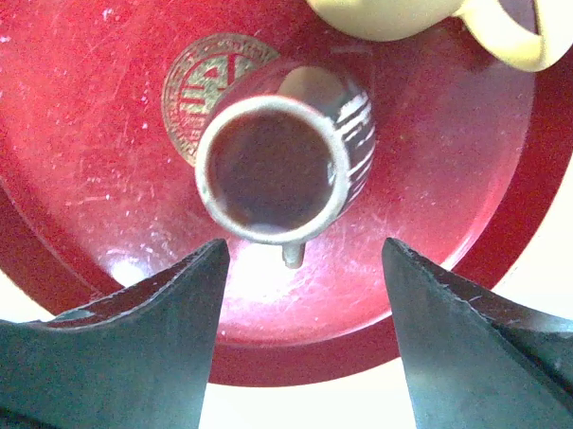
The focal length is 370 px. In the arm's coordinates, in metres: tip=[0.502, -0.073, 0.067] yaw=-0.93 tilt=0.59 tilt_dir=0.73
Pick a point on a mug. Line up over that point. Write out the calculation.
Mug: pixel (367, 7)
Going straight down, the gripper lands at: (311, 210)
Gap right in the image ≈ 0.023 m
Gap up in the image ≈ 0.089 m
Image right, in the arm's axes = (cos(yaw), sin(yaw)) = (cos(-0.93), sin(-0.93)) = (0.598, -0.802)
Image up, in the arm's axes = (-sin(yaw), cos(yaw)) = (0.802, 0.598)
Move = gap right * image right + gap up * image up = 0.023 * (0.598, -0.802) + 0.089 * (0.802, 0.598) = (0.085, 0.035) m
Goal = tip + move = (0.502, -0.073) + (0.085, 0.035) = (0.587, -0.038) m
Distance to move = sqrt(0.085^2 + 0.035^2) = 0.092 m
Lined up already (within 0.02 m)? 0.092 >= 0.02, so no
